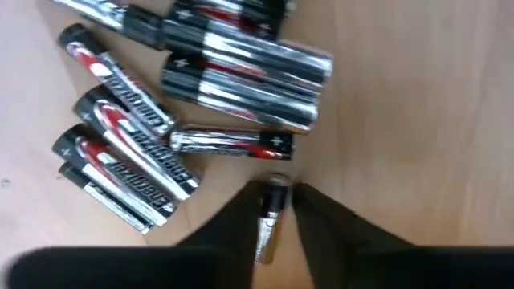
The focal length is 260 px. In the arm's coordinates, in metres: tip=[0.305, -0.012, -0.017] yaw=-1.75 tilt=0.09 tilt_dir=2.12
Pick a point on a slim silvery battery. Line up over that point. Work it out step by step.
Slim silvery battery: pixel (270, 216)
Spot straight below the gripper: (283, 192)
Error right in the picture ≈ -0.006 m
Error up in the picture ≈ -0.003 m
Picture right, in the arm's axes = (cos(yaw), sin(yaw)) = (cos(-1.75), sin(-1.75)) = (-0.178, -0.984)
Picture up, in the arm's axes = (-sin(yaw), cos(yaw)) = (0.984, -0.178)
Move = error right · picture right + error up · picture up = -0.006 · (-0.178, -0.984) + (-0.003) · (0.984, -0.178) = (-0.002, 0.006) m
New position = tip + move = (0.305, -0.012) + (-0.002, 0.006) = (0.303, -0.006) m
Distance to move = √((-0.002)² + 0.006²) = 0.006 m
Lined up to begin with (within 0.02 m)? 0.006 < 0.02, so yes
